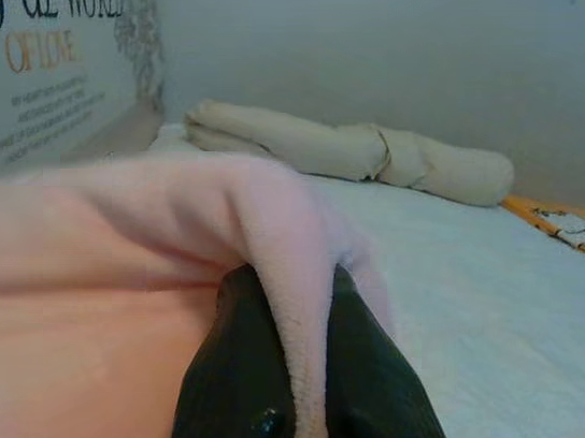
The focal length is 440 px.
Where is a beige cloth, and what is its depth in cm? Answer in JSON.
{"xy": [358, 151], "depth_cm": 106.1}
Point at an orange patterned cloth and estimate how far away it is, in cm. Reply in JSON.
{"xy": [568, 223], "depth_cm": 106.5}
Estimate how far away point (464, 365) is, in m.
0.508
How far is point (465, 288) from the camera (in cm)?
69.3
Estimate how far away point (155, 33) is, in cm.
110.5
